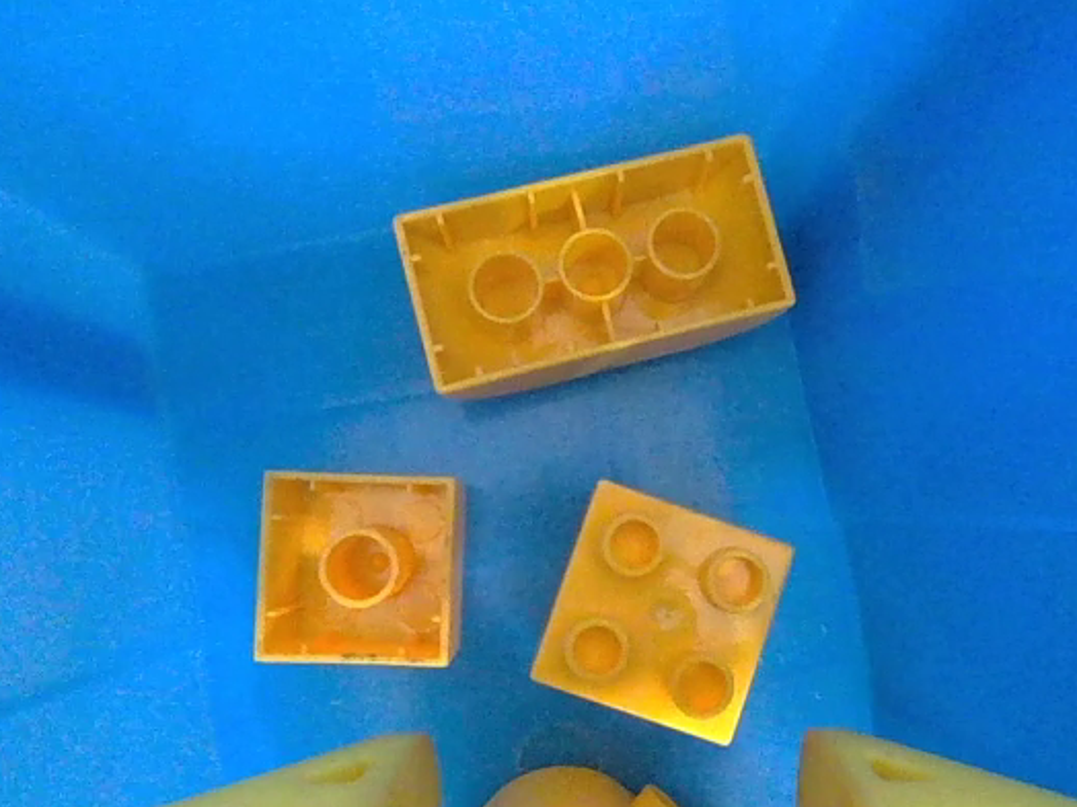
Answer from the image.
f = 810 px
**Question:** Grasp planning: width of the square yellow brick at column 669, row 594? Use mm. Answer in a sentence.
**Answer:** Side to side, the width of the square yellow brick at column 669, row 594 is about 31 millimetres.

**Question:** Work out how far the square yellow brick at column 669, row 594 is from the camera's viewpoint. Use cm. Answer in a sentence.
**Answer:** The camera is separated from the square yellow brick at column 669, row 594 by 12.1 centimetres.

